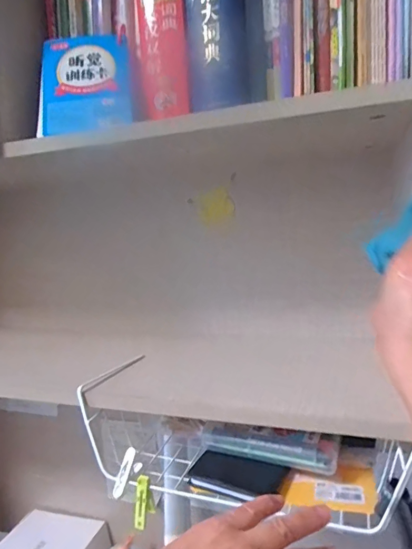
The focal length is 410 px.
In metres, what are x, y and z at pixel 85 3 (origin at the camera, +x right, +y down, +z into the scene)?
(-0.153, -0.343, 0.514)

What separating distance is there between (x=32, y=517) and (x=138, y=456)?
1.723 feet

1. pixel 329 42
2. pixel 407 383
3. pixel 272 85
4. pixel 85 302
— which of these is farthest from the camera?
pixel 85 302

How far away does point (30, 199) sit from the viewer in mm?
722

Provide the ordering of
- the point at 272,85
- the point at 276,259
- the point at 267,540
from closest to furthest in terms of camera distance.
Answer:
the point at 267,540 → the point at 272,85 → the point at 276,259

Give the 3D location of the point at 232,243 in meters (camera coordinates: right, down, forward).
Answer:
(0.044, -0.052, 0.684)

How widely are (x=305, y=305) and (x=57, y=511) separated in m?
0.698

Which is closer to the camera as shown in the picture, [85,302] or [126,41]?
[126,41]

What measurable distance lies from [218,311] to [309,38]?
1.392ft

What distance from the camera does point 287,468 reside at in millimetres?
464

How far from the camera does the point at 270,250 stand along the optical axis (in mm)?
674

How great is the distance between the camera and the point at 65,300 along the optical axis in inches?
30.59

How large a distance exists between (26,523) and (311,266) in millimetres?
786

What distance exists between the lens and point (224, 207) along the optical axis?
66.9cm

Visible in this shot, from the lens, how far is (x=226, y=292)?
0.700 meters

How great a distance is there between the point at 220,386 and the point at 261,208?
307 mm

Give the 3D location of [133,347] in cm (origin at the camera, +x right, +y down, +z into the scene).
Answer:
(-13.2, 13.2, 73.5)

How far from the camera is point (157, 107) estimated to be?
482 mm

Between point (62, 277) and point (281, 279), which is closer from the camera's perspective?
point (281, 279)

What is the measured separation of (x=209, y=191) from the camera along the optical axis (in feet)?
2.153

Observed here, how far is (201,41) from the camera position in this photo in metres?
0.456

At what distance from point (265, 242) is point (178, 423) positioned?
0.314 meters
